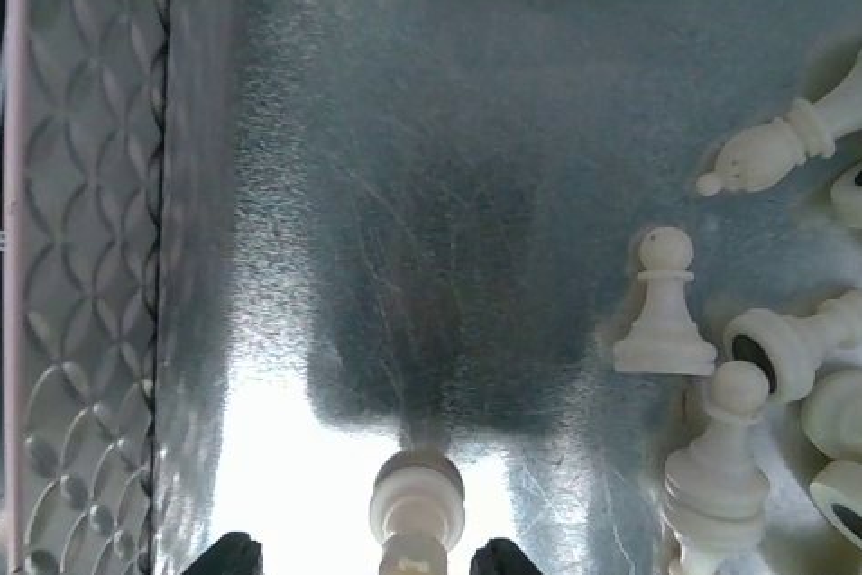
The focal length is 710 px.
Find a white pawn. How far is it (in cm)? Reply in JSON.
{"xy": [662, 345], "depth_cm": 11.2}
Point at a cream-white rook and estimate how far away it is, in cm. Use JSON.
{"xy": [859, 417], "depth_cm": 11.1}
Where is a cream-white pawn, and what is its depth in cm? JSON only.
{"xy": [787, 346], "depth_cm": 10.8}
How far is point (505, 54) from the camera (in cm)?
11.9
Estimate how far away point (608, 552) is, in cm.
13.0
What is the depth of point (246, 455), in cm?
13.5
